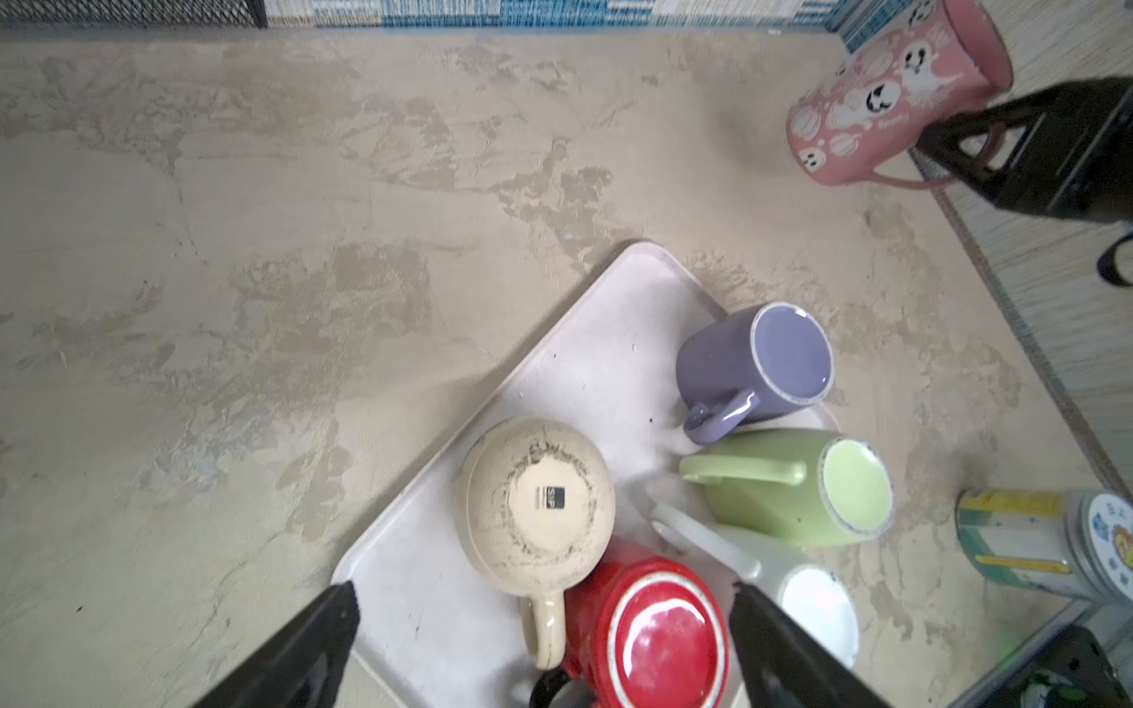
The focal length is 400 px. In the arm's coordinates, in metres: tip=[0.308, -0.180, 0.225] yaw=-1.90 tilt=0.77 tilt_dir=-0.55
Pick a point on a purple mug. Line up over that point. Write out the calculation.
Purple mug: pixel (757, 362)
Going straight down, the gripper lands at: (490, 512)
Error right in the picture ≈ 0.185 m
Error up in the picture ≈ 0.086 m
Picture right, in the arm's axes = (cos(yaw), sin(yaw)) = (cos(-1.90), sin(-1.90)) = (-0.323, -0.946)
Picture up, in the arm's axes = (-sin(yaw), cos(yaw)) = (0.946, -0.323)
Move = error right × picture right + error up × picture up = 0.185 × (-0.323, -0.946) + 0.086 × (0.946, -0.323) = (0.022, -0.203) m
Target = tip + move = (0.308, -0.180) + (0.022, -0.203) = (0.330, -0.383) m
Distance to move = √(0.022² + (-0.203)²) = 0.204 m
Already lined up (within 0.02 m)? 0.204 ≥ 0.02, so no
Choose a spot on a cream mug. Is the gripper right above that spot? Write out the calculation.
Cream mug: pixel (533, 485)
Going straight down, the gripper lands at: (490, 512)
Error right in the picture ≈ 0.023 m
Error up in the picture ≈ 0.013 m
Picture right, in the arm's axes = (cos(yaw), sin(yaw)) = (cos(-1.90), sin(-1.90)) = (-0.323, -0.946)
Picture up, in the arm's axes = (-sin(yaw), cos(yaw)) = (0.946, -0.323)
Move = error right × picture right + error up × picture up = 0.023 × (-0.323, -0.946) + 0.013 × (0.946, -0.323) = (0.005, -0.026) m
Target = tip + move = (0.308, -0.180) + (0.005, -0.026) = (0.313, -0.206) m
Distance to move = √(0.005² + (-0.026)²) = 0.026 m
Lined up (within 0.02 m)? 0.026 ≥ 0.02, so no
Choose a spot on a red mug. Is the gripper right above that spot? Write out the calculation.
Red mug: pixel (647, 630)
Going straight down, the gripper lands at: (490, 512)
Error right in the picture ≈ 0.086 m
Error up in the picture ≈ -0.058 m
Picture right, in the arm's axes = (cos(yaw), sin(yaw)) = (cos(-1.90), sin(-1.90)) = (-0.323, -0.946)
Picture up, in the arm's axes = (-sin(yaw), cos(yaw)) = (0.946, -0.323)
Move = error right × picture right + error up × picture up = 0.086 × (-0.323, -0.946) + (-0.058) × (0.946, -0.323) = (-0.083, -0.063) m
Target = tip + move = (0.308, -0.180) + (-0.083, -0.063) = (0.225, -0.243) m
Distance to move = √((-0.083)² + (-0.063)²) = 0.104 m
Lined up (within 0.02 m)? 0.104 ≥ 0.02, so no
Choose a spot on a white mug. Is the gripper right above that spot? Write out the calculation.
White mug: pixel (773, 566)
Going straight down, the gripper lands at: (490, 512)
Error right in the picture ≈ 0.166 m
Error up in the picture ≈ -0.032 m
Picture right, in the arm's axes = (cos(yaw), sin(yaw)) = (cos(-1.90), sin(-1.90)) = (-0.323, -0.946)
Picture up, in the arm's axes = (-sin(yaw), cos(yaw)) = (0.946, -0.323)
Move = error right × picture right + error up × picture up = 0.166 × (-0.323, -0.946) + (-0.032) × (0.946, -0.323) = (-0.084, -0.147) m
Target = tip + move = (0.308, -0.180) + (-0.084, -0.147) = (0.224, -0.327) m
Distance to move = √((-0.084)² + (-0.147)²) = 0.169 m
Lined up (within 0.02 m)? 0.169 ≥ 0.02, so no
